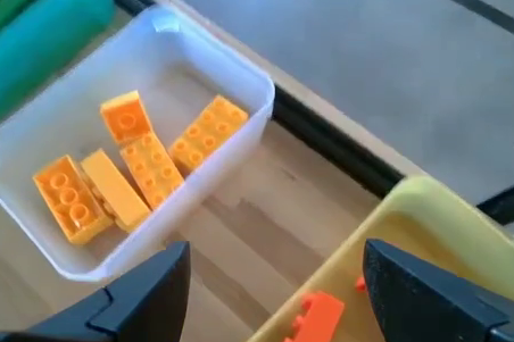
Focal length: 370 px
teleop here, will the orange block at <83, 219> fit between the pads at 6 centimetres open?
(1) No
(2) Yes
2

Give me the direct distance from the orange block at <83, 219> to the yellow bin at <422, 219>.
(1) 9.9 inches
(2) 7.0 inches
1

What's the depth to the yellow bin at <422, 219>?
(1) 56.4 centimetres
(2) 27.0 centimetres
2

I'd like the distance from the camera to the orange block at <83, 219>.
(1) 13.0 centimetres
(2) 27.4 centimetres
2

